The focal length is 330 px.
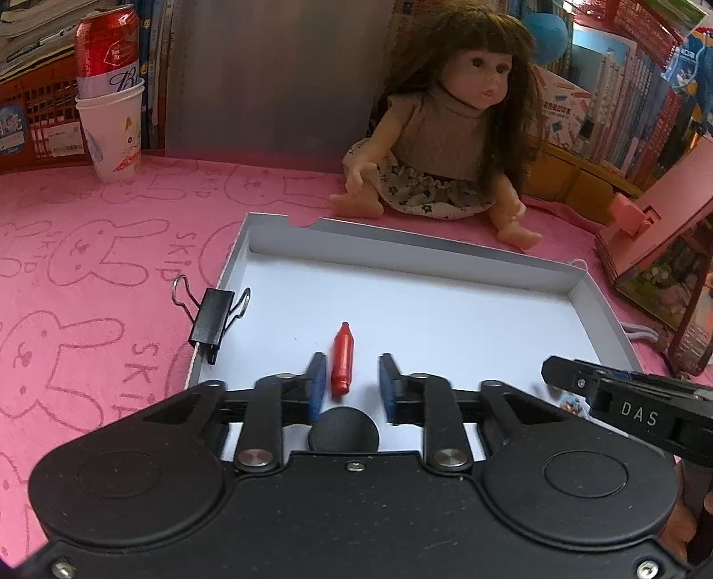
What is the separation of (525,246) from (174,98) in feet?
1.37

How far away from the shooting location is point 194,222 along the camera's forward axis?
0.25 meters

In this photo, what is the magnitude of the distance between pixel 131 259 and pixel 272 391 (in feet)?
0.63

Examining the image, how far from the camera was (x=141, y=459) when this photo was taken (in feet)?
0.17

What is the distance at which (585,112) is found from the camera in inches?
13.55

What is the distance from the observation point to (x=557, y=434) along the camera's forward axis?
6.1cm

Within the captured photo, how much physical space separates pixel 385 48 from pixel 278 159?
0.17 meters

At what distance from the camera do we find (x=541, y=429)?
6.4 centimetres

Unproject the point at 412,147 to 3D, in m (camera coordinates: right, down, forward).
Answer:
(0.056, -0.132, 0.308)

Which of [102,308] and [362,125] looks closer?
[102,308]

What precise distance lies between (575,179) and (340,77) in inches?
14.47

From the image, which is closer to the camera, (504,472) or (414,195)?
(504,472)

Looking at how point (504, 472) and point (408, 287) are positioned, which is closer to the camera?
point (504, 472)

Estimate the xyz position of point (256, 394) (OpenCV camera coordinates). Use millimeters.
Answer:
(-28, 32, 87)

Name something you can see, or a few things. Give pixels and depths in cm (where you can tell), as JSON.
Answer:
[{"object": "pink stand", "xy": [659, 222]}, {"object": "black round disc", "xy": [344, 430], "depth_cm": 14.9}, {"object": "white shallow box lid", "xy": [445, 307], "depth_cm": 23.6}, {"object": "doll", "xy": [450, 129], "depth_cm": 28.7}, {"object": "paper cup", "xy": [113, 137], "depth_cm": 24.0}, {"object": "black binder clip", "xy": [212, 319], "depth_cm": 14.7}]

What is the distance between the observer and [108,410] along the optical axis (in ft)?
0.43

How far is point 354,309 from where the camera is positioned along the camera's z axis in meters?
0.22

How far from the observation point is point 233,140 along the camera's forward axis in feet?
1.09
